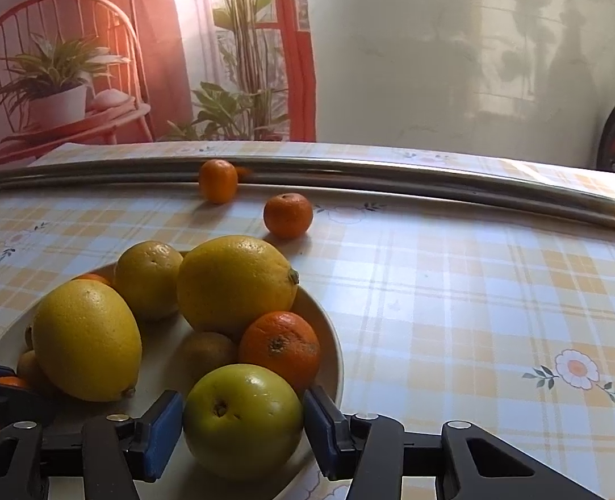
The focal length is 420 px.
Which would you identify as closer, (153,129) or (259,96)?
(153,129)

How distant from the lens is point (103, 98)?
897 mm

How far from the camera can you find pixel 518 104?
1281mm

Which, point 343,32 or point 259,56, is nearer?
point 259,56

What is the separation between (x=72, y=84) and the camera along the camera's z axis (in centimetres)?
83.5

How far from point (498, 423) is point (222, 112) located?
1.07m

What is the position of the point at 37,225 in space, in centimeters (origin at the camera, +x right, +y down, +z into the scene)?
(-27.6, -3.2, 37.6)

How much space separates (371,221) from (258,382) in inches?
9.17

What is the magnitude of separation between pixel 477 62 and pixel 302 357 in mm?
1390

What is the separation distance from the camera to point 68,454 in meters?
0.07

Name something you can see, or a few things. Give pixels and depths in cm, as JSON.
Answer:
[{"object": "green apple", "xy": [242, 419], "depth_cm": 12.5}]

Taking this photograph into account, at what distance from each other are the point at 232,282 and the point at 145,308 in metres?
0.06

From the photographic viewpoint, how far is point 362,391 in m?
0.20

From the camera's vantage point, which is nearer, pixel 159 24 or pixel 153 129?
pixel 159 24

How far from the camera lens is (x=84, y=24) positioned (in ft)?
2.58

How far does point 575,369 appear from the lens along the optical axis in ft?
0.67

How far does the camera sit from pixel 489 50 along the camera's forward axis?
1.21 metres

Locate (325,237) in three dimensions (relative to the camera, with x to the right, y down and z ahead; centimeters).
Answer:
(1.4, -1.0, 33.0)
